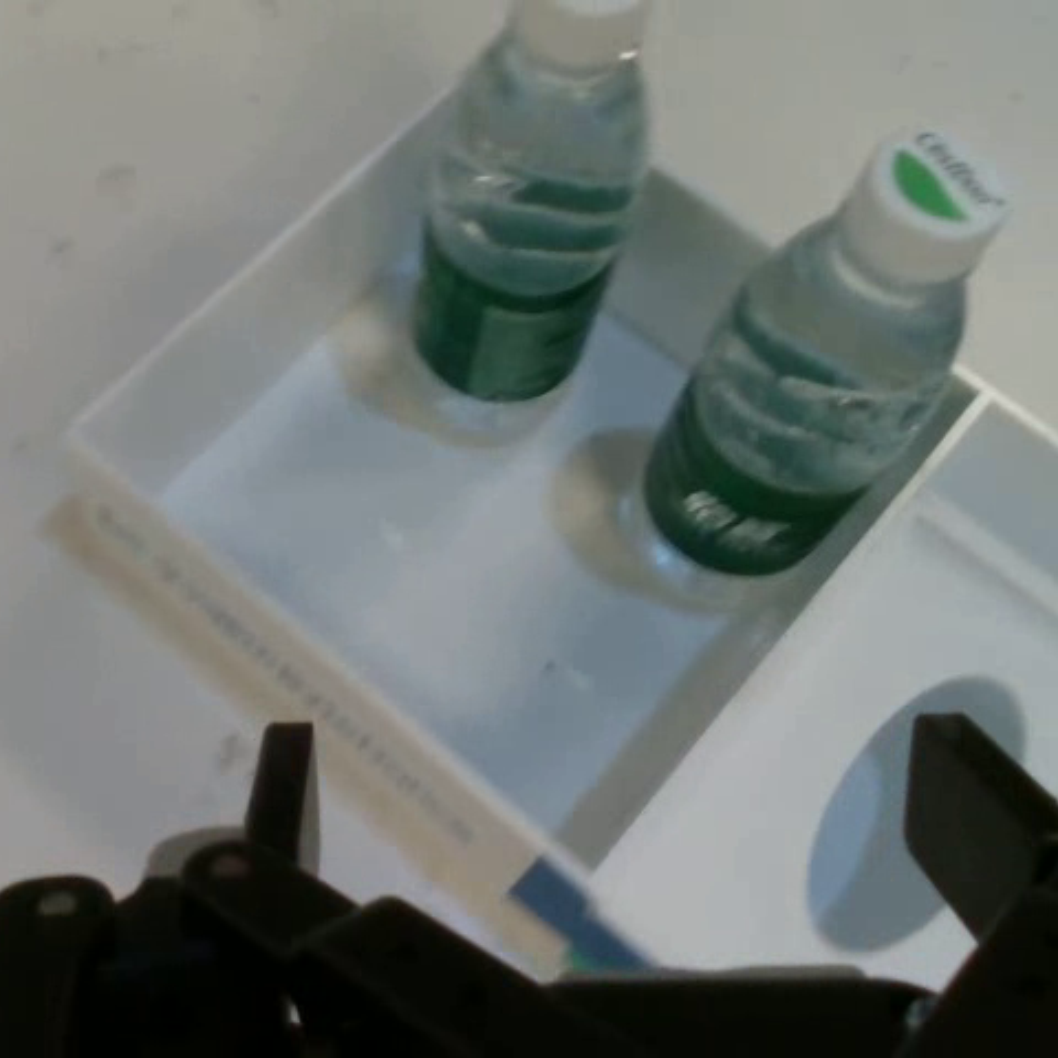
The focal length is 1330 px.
From the camera, how far is the bottle seen at column 825, row 369?
A. 59 cm B. 19 cm C. 105 cm D. 34 cm
Answer: D
How much jaw opening does the bottle seen at column 825, row 369 require?
A. 12 cm B. 6 cm
Answer: B
